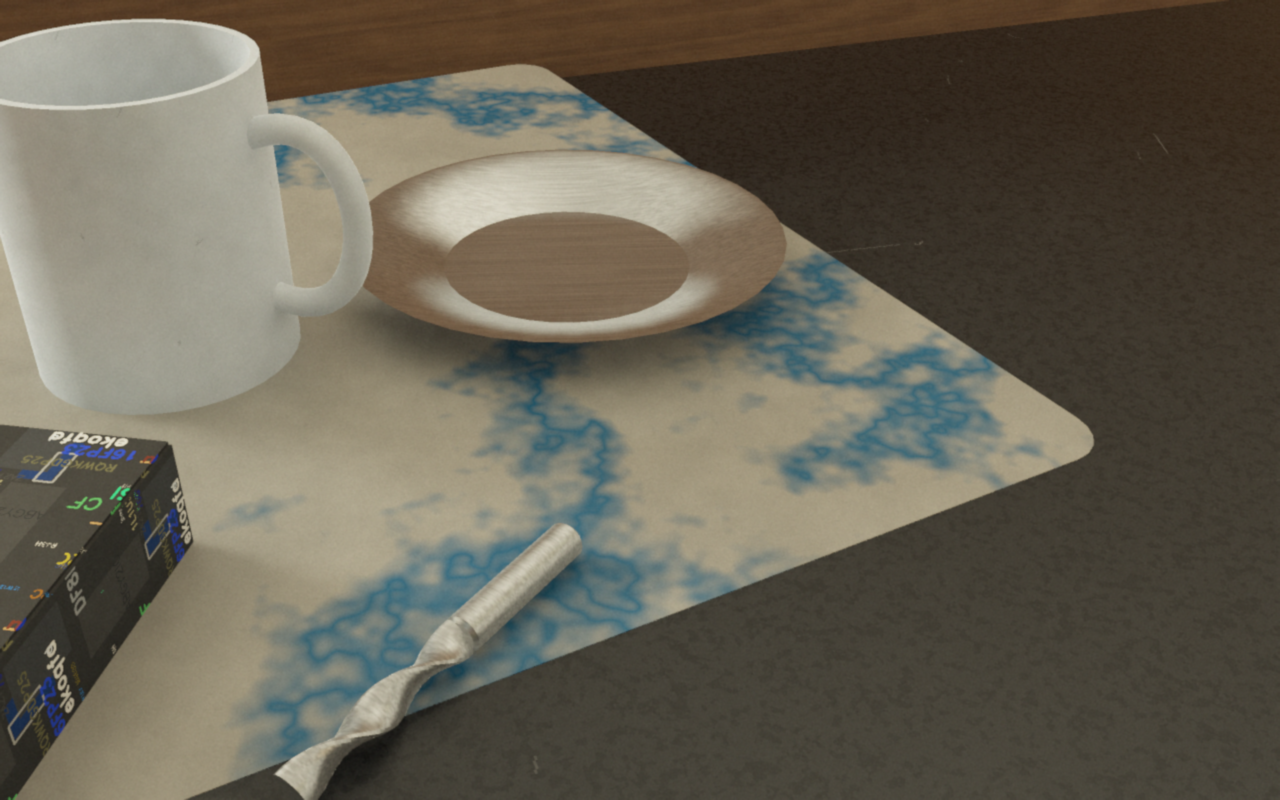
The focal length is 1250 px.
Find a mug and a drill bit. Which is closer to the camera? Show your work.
Mug: at (158, 213), depth ≈ 38.5 cm
Drill bit: at (433, 659), depth ≈ 31.3 cm
Depths: 31.3 < 38.5
Closer: drill bit
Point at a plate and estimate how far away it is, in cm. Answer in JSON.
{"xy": [570, 246], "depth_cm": 52.4}
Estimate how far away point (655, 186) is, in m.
0.558
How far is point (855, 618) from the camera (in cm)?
34.3
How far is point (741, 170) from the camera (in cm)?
60.9
